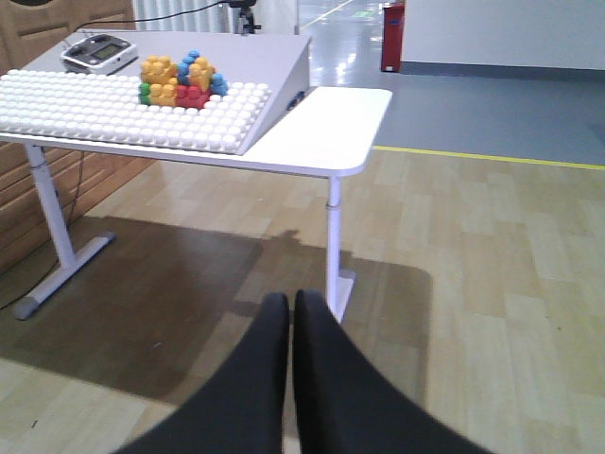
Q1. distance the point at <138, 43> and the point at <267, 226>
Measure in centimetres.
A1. around 88.3 cm

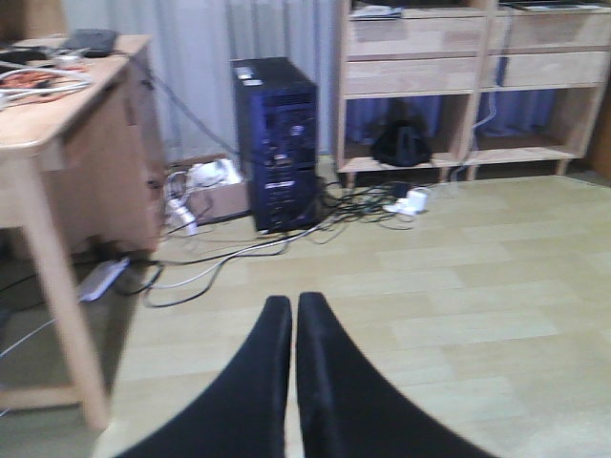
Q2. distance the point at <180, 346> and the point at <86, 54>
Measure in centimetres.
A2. around 90.0 cm

